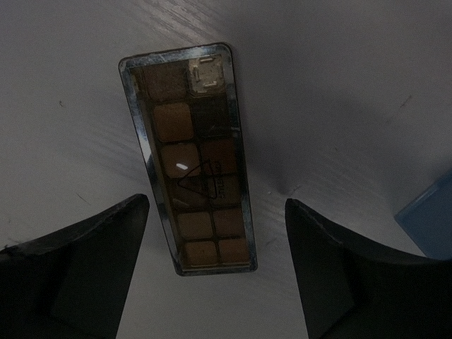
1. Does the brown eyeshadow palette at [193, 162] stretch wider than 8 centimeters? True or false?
False.
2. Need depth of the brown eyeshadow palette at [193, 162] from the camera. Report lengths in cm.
14.8 centimeters.
